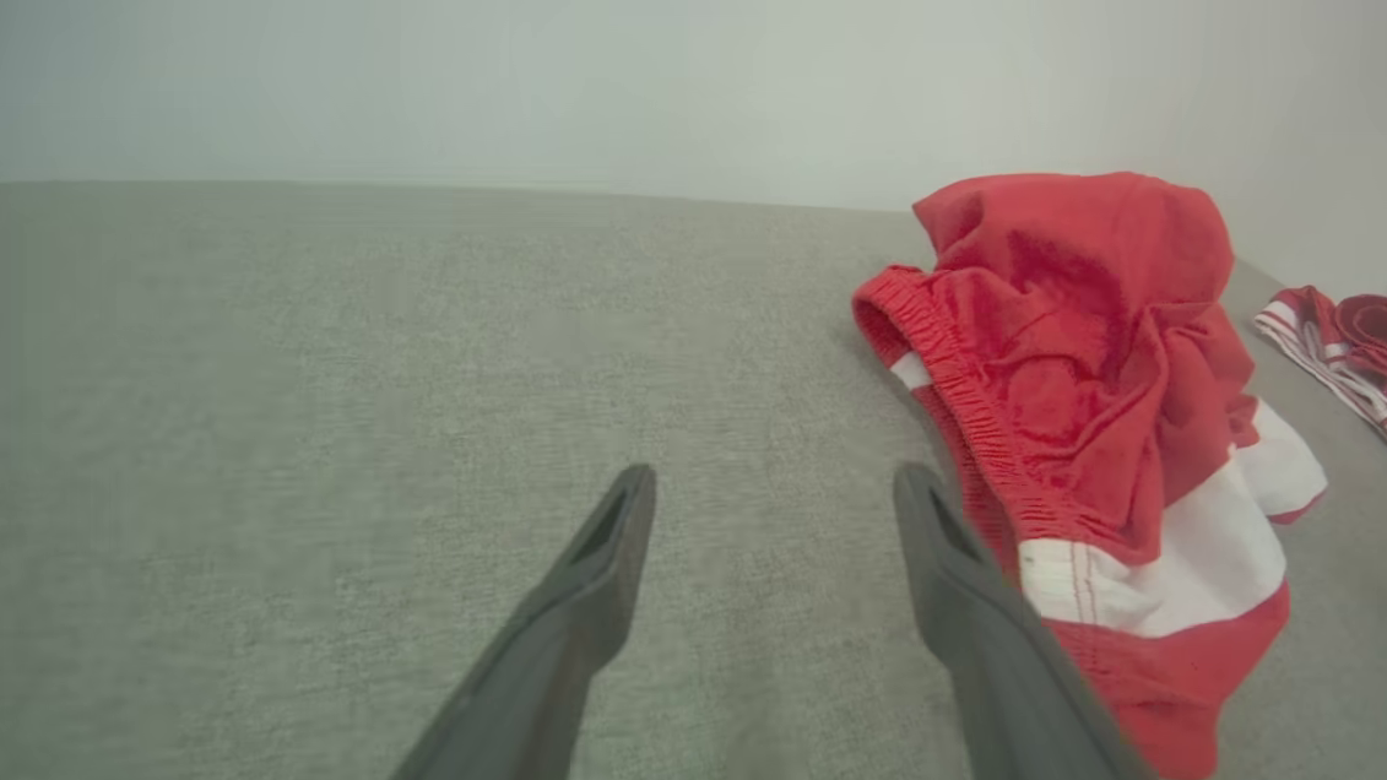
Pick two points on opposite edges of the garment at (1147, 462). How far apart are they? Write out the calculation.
Physical size ≈ 19.8 cm
Opposite edges: (987, 176), (1259, 661)
Size in pixels = √((1259 - 987)² + (661 - 176)²) = 556 px
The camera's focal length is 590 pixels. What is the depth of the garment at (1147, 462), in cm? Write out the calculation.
Distance from the camera = focal length · physical size / size in pixels = 590 · 19.8 / 556 = 21.0 cm
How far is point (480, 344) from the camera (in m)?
0.22
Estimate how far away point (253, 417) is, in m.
0.18
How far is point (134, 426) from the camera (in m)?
0.17
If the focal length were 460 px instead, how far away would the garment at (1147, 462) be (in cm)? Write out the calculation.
Distance from the camera = focal length · physical size / size in pixels = 460 · 19.8 / 556 = 16.4 cm
